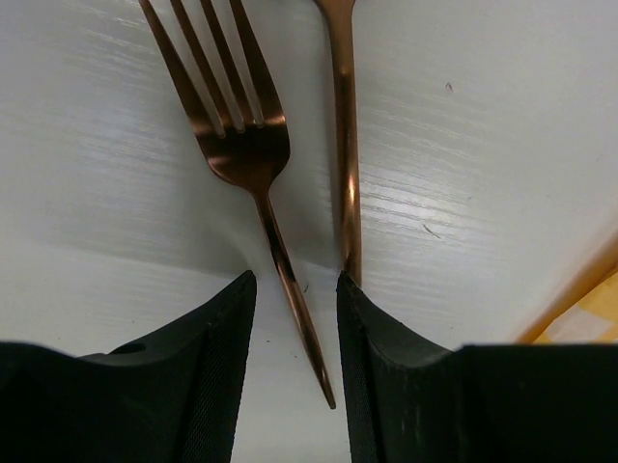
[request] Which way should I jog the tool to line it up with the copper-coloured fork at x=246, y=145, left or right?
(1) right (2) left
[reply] (2)
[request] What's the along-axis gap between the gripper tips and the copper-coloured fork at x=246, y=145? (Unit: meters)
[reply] 0.011 meters
